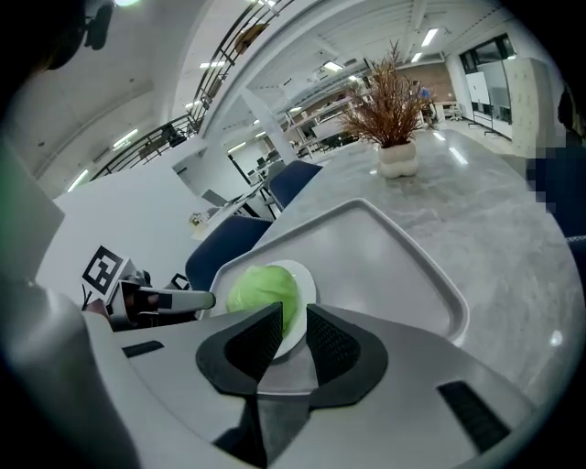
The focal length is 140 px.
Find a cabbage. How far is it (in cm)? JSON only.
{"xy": [263, 286], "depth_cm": 14.9}
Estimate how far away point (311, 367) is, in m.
0.11
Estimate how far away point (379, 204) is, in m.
0.25
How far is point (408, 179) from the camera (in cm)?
25.2
